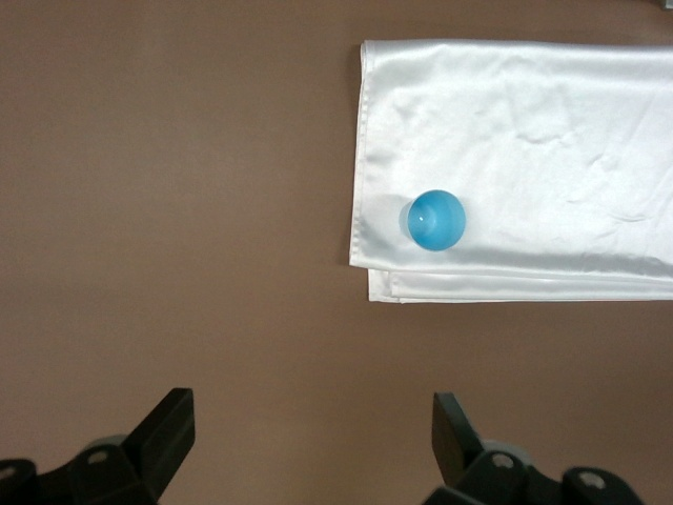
How far back from the lens is point [213, 317]?
Answer:
Maybe 23.2 in.
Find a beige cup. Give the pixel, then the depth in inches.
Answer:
I can't tell, because I don't see any beige cup.
